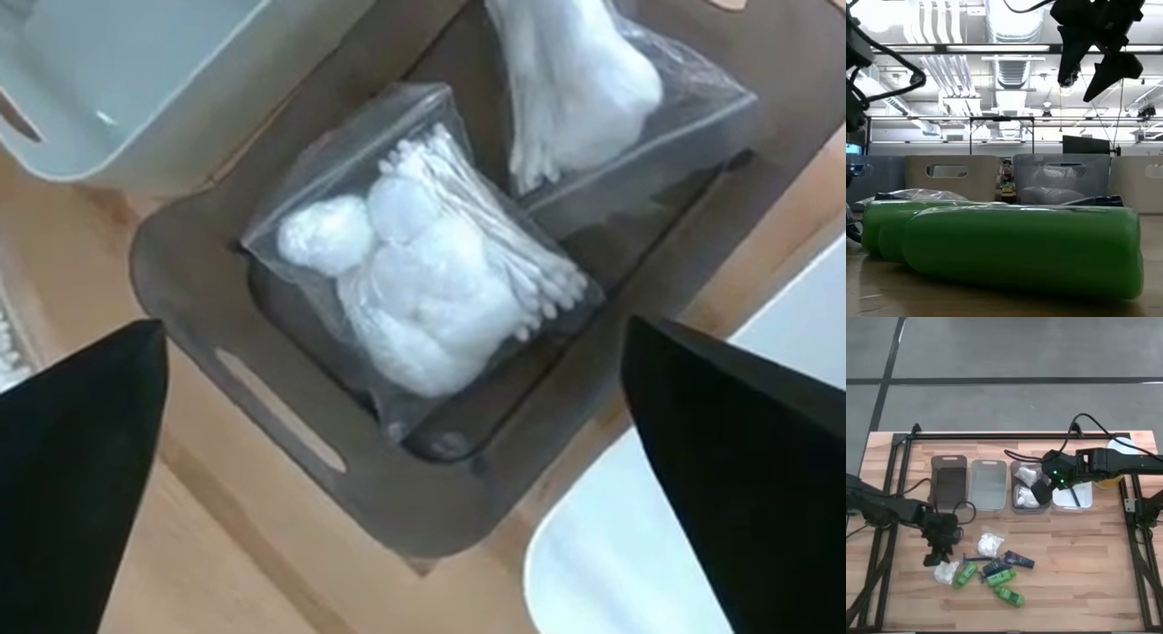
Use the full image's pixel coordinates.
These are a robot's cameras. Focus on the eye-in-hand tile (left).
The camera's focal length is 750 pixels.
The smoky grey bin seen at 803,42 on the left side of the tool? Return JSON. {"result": false}
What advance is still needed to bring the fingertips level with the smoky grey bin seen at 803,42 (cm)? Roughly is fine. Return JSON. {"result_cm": 12}
